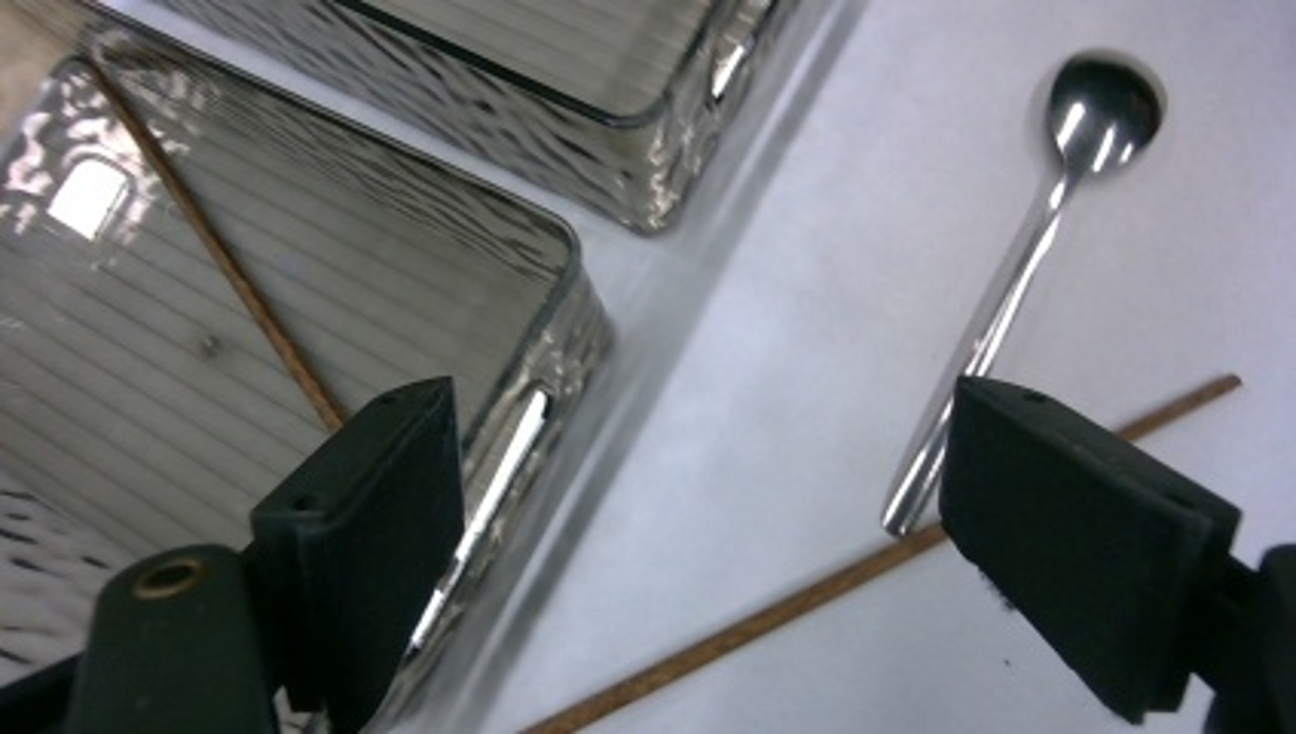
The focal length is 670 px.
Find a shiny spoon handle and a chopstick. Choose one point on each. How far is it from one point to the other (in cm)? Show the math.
Shiny spoon handle: at (915, 487), depth ≈ 20.9 cm
Chopstick: at (637, 686), depth ≈ 20.5 cm
Offset in the image plane ≈ 10.7 cm
Depth offset = 20.9 − 20.5 = 0.4 cm
Distance = √(offset in the image plane² + depth offset²) = √(10.7² + 0.4²) = 10.7 cm
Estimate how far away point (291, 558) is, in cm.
6.2
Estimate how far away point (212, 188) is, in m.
0.251
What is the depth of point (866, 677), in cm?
20.1
